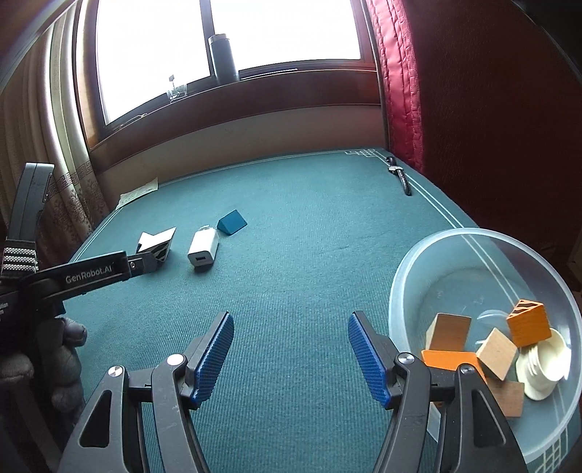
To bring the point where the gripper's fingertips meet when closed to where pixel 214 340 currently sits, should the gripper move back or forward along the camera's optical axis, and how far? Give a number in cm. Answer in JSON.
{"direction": "back", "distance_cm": 4.0}

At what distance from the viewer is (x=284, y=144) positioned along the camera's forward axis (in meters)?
0.573

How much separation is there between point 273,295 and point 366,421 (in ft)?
0.437

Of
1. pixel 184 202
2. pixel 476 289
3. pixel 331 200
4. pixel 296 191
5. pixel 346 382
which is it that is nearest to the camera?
pixel 346 382

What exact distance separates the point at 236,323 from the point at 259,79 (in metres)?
0.604

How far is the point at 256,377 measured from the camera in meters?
0.143

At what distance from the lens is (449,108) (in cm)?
28.2

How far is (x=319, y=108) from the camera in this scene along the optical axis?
1.692 feet

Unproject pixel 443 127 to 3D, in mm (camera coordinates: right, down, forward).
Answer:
(293, -250, 309)

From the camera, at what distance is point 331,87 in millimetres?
477

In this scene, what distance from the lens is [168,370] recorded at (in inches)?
2.52

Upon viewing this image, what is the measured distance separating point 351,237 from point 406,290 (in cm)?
11.4

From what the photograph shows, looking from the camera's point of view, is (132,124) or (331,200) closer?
(331,200)

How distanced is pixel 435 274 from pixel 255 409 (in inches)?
7.56

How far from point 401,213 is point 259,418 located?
28.5 centimetres

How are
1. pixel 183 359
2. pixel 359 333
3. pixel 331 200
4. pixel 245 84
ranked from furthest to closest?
pixel 245 84 → pixel 331 200 → pixel 359 333 → pixel 183 359

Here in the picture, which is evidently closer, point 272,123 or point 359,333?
point 359,333

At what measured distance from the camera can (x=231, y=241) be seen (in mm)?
276

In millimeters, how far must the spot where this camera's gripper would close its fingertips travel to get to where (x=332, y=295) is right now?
71

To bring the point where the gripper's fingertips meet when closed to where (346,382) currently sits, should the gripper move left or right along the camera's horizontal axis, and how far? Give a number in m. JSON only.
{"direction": "right", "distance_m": 0.035}

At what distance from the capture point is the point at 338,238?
0.252 m

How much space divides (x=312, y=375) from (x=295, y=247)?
0.143 metres

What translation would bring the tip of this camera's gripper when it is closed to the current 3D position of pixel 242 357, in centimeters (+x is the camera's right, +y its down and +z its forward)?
(-4.0, 4.1, 2.7)

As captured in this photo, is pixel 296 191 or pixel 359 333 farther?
pixel 296 191

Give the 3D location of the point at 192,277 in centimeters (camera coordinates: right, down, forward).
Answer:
(-11.4, 2.4, 23.5)

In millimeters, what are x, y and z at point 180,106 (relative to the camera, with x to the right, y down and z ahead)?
(-329, -437, 486)

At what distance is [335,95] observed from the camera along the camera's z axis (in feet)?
1.614
